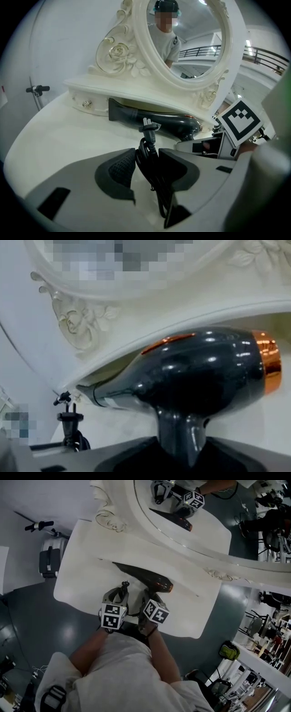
Input: Could you estimate how far the hair dryer located at <197, 374> is from the camera? I need it in centimeters.
Output: About 6.8 cm
Input: From the hair dryer located at <197, 374>, how far is the spot at pixel <125, 413>? I need it in centimeters.
Output: About 17.3 cm
Input: Distance from camera: which is greater, the spot at pixel <229, 297> or the spot at pixel <266, 402>?
Output: The spot at pixel <229, 297>
Input: Let me know the depth of the spot at pixel <238, 426>. I need it in centimeters.
Output: About 8.3 cm
Input: What is the depth value of the spot at pixel <213, 319>? I need it in centimeters.
Output: About 9.9 cm
Input: Depth check: which is nearer the camera, the spot at pixel <101, 342> or the spot at pixel <125, 413>?
Output: The spot at pixel <125, 413>
Input: How far is the spot at pixel <153, 285> located from the spot at pixel <101, 342>? I need it in centimeters.
Output: About 20.2 cm
Input: the depth at the spot at pixel <153, 285>? I need it in centimeters.
Output: About 19.5 cm
